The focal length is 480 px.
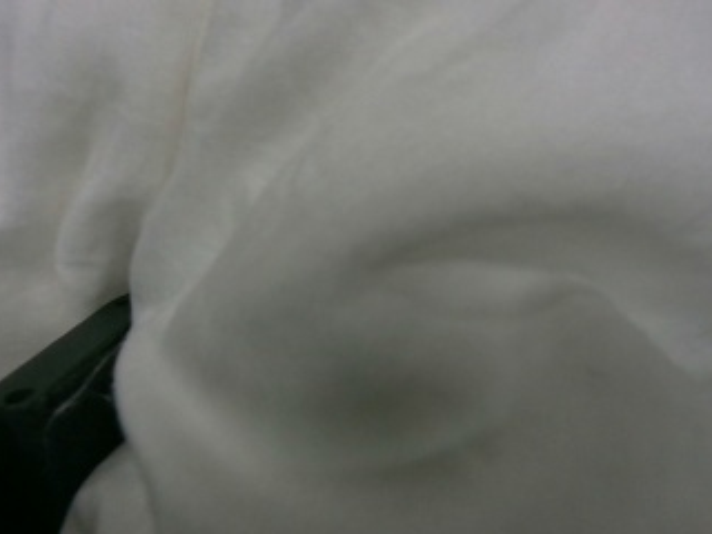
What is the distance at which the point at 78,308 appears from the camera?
91mm

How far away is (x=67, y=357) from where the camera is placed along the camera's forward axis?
74mm

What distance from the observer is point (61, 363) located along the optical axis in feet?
0.239

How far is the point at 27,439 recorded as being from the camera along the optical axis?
0.218 ft

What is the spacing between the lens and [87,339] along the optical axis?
7.8 centimetres

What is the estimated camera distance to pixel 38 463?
0.067 m

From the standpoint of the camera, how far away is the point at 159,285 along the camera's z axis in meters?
0.081

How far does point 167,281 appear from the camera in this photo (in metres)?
0.081

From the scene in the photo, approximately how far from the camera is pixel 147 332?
3.12 inches
